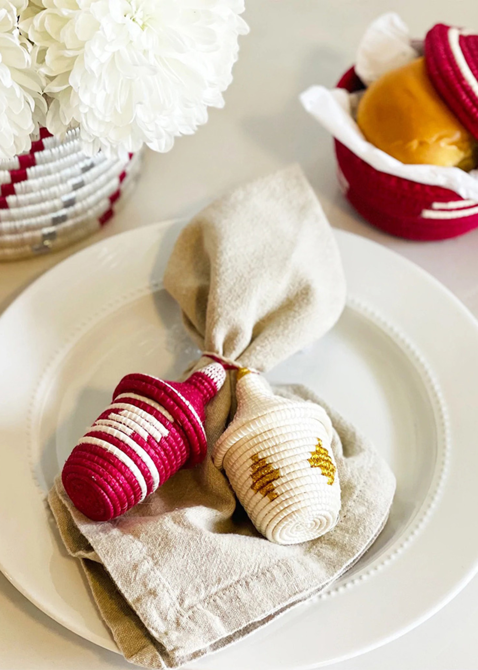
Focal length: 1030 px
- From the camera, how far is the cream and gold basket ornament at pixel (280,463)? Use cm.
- Approx. 51.0 centimetres
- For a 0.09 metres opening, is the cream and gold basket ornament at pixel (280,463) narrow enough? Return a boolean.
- True
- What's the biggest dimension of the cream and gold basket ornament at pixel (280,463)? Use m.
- Approx. 0.092 metres
